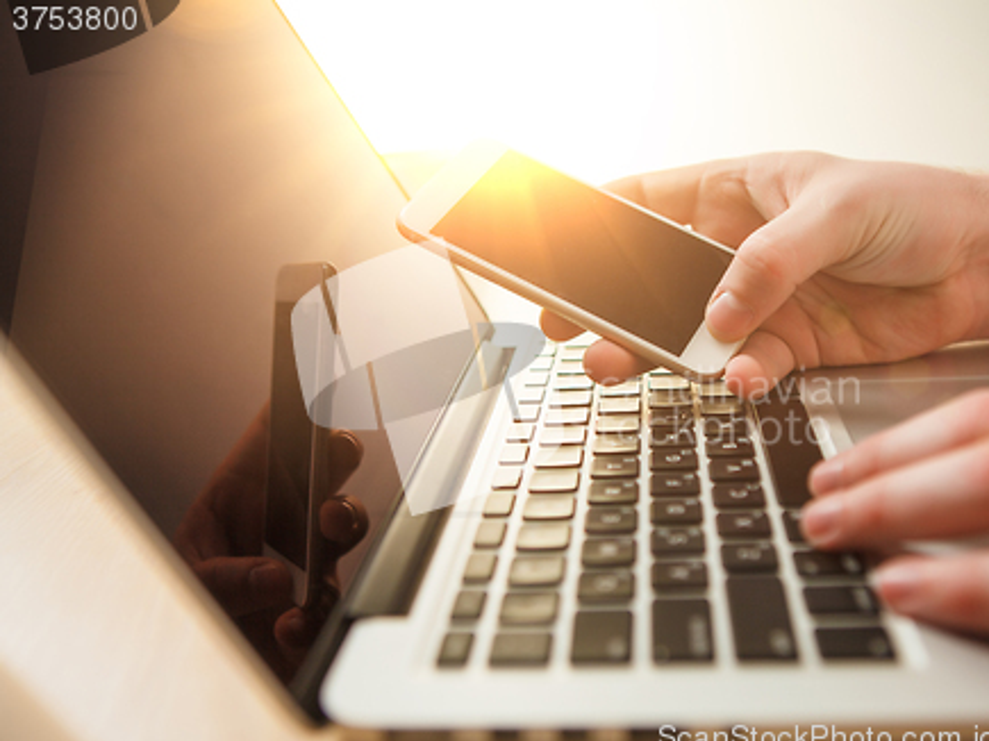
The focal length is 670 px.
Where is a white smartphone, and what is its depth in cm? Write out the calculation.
Pixel: (576, 255)
Edges: (430, 182), (740, 342)
Apparent size = √((740 − 430)² + (342 − 182)²) = 349 px
Real size ≈ 11.8 cm
Depth = focal length × real size / apparent size = 670 × 11.8 / 349 = 22.7 cm
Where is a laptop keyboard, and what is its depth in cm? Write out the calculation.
Pixel: (610, 535)
Edges: (483, 508), (860, 558)
Apparent size = √((860 − 483)² + (558 − 508)²) = 380 px
Real size ≈ 9.1 cm
Depth = focal length × real size / apparent size = 670 × 9.1 / 380 = 16.0 cm
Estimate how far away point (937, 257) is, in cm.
24.4
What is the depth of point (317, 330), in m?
0.187
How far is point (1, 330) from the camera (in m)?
0.128
